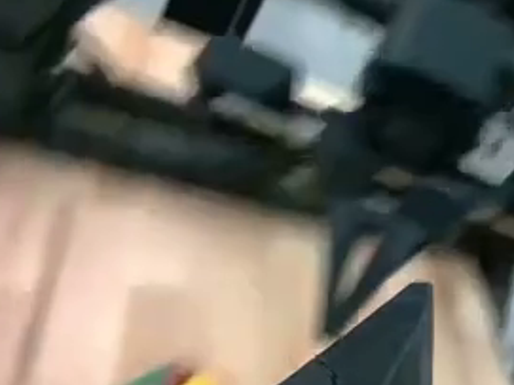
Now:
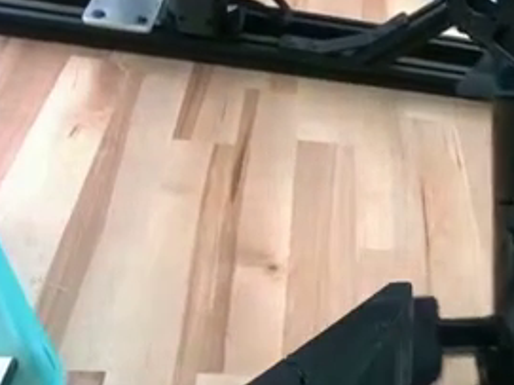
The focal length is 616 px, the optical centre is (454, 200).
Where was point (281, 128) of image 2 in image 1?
[107, 260]
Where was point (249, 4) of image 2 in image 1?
[77, 75]
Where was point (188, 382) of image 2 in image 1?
out of view
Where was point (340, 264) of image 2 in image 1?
out of view
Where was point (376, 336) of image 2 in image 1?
on the gripper
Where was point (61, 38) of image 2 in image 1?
out of view
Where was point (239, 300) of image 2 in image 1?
out of view
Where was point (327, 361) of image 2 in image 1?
on the gripper
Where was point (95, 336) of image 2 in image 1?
out of view
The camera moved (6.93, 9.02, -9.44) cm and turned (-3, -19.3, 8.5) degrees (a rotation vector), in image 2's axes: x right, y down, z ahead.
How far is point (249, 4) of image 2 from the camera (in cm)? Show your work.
In image 1: (77, 75)
Lens distortion: too large to triangulate
Depth ≈ 51.1 cm
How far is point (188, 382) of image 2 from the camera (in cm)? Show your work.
In image 1: out of view, so can't triangulate
Depth ≈ 32.1 cm
